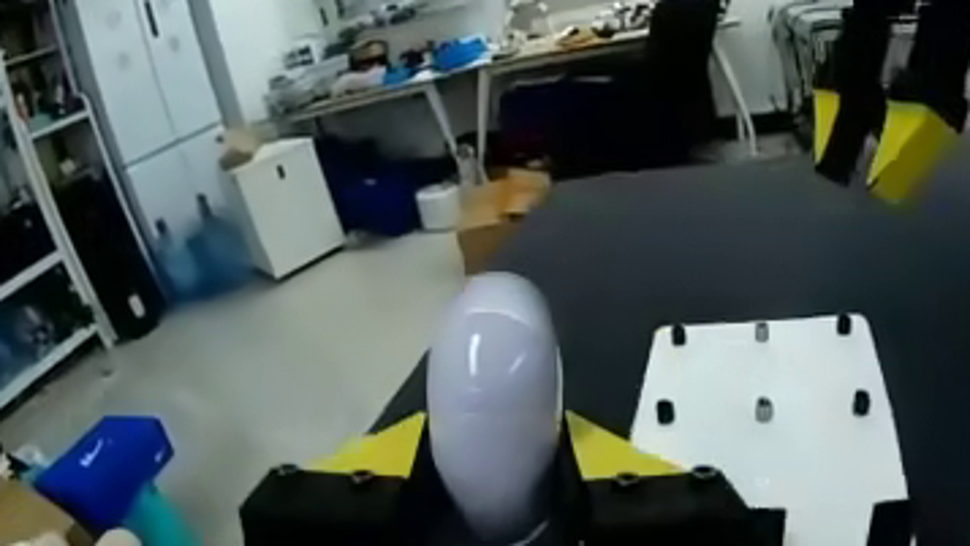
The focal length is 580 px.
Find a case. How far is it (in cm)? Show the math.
Location: (495, 381)
Edges: (427, 406), (561, 406)
Size in the image = 561 − 427 = 134 px
True size ≈ 2.2 cm
Distance = focal length × true size ÷ size in the image = 580 × 2.2 ÷ 134 = 9.5 cm
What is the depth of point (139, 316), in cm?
249.8
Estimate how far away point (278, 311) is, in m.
2.420
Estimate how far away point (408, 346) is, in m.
1.928
